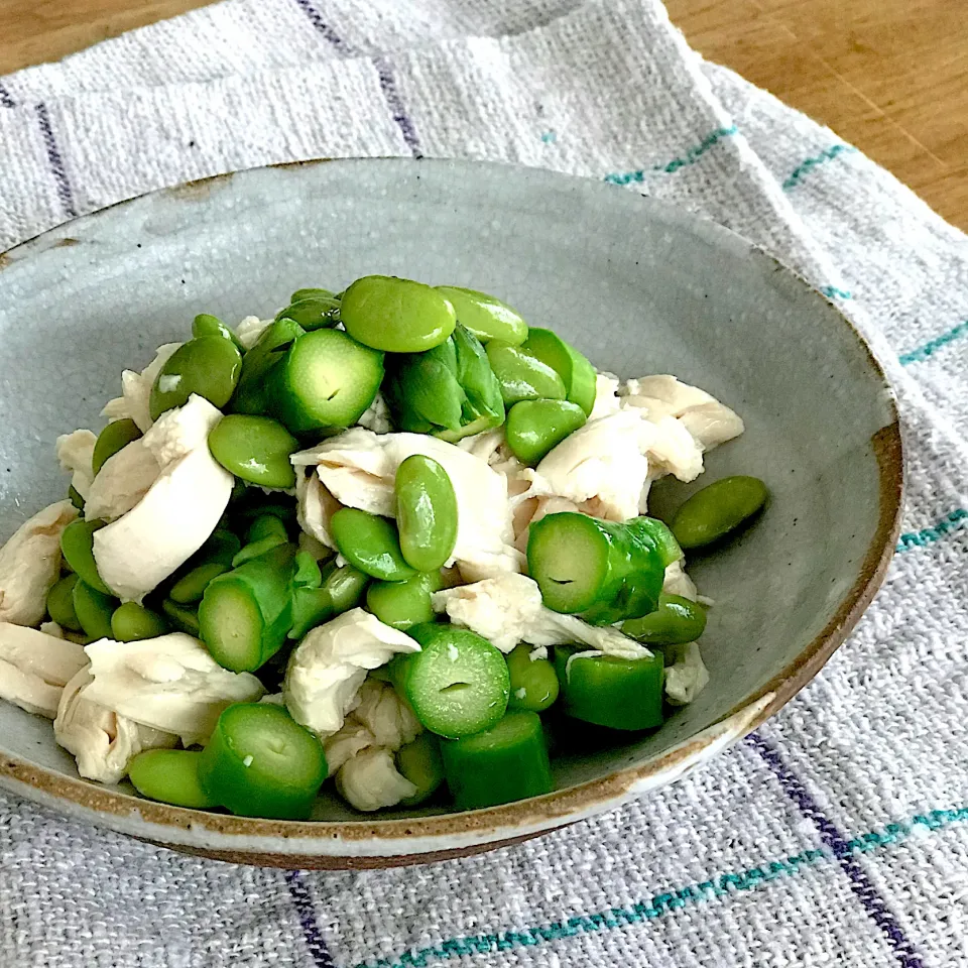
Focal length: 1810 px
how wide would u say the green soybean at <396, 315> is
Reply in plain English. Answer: Around 1 centimeter, I'd say.
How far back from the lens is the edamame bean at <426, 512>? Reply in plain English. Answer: Roughly 25 centimeters.
